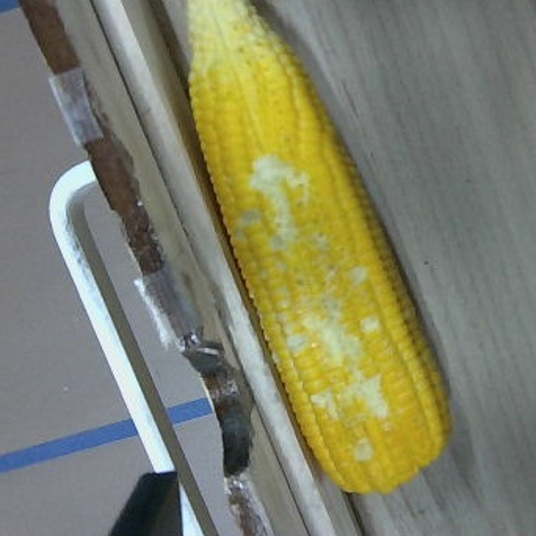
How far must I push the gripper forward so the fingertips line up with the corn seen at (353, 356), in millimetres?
70 millimetres
